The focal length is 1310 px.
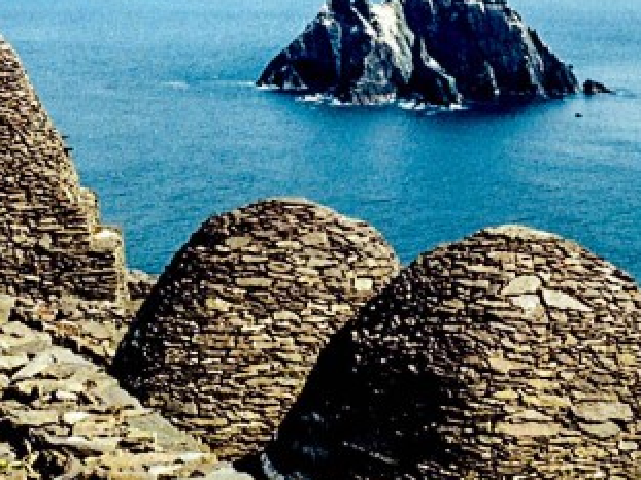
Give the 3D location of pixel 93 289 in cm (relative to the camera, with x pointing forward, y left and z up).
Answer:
(2416, 411, -89)

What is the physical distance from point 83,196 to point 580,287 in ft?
45.7

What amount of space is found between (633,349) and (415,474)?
9.32 ft

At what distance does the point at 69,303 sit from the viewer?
23608 mm

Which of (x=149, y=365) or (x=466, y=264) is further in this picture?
(x=149, y=365)

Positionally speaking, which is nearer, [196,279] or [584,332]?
[584,332]

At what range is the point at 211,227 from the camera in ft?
59.5

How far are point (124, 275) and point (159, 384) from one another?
309 inches

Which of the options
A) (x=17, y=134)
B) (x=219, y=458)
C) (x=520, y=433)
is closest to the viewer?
(x=520, y=433)

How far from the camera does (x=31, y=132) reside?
79.0ft

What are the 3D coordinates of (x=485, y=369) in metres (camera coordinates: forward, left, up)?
(14.28, -1.80, -1.42)

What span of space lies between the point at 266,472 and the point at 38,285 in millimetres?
9600

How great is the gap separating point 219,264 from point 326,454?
362cm

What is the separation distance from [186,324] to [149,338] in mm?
615

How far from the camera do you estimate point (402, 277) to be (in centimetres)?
1545

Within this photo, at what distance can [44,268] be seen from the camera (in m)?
23.9

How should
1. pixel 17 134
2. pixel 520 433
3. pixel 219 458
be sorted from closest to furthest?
pixel 520 433
pixel 219 458
pixel 17 134

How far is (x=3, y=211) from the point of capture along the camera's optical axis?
23774 millimetres

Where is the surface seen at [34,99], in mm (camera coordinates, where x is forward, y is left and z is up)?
(24668, 5307, 2605)

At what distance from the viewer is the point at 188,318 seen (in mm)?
17606

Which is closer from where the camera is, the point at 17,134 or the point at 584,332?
the point at 584,332

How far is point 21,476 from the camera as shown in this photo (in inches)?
562

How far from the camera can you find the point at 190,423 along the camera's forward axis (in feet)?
57.3
